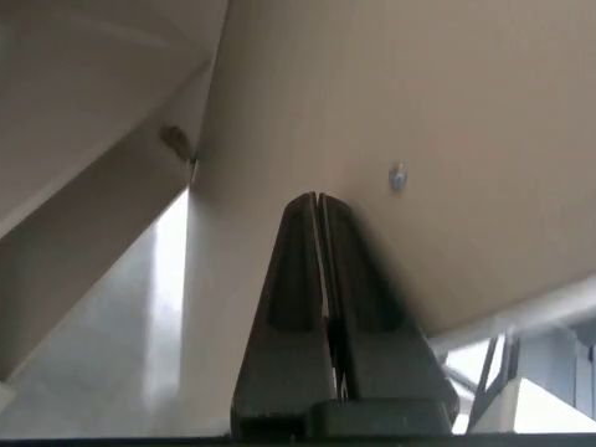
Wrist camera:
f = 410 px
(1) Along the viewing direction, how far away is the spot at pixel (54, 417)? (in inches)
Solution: The depth is 22.3 inches.
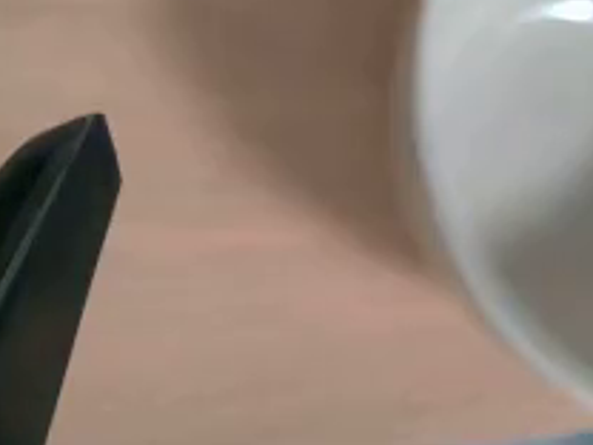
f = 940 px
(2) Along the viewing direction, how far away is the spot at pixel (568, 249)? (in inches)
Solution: The depth is 9.4 inches.
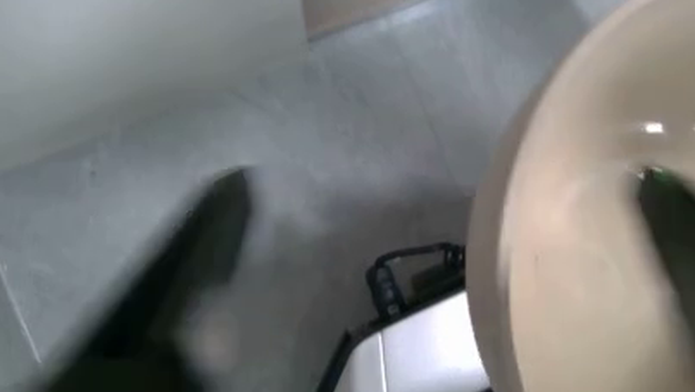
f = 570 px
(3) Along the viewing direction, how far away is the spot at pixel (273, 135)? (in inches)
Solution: The depth is 27.9 inches.
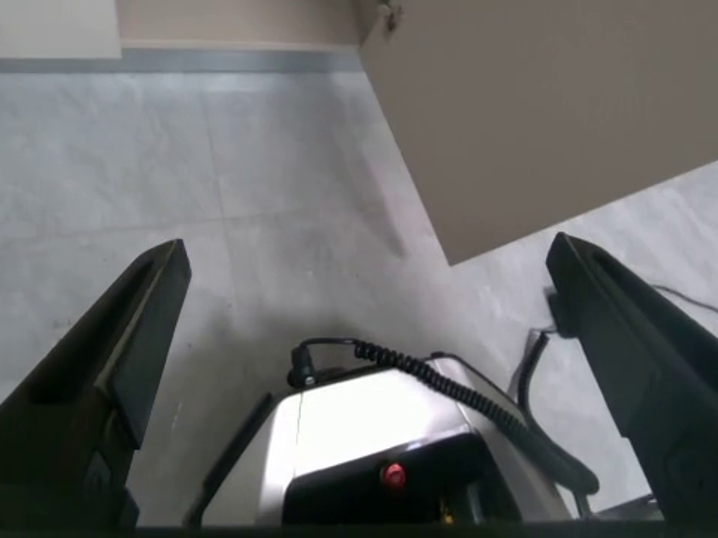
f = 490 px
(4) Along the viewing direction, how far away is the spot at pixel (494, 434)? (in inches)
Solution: The depth is 23.7 inches.
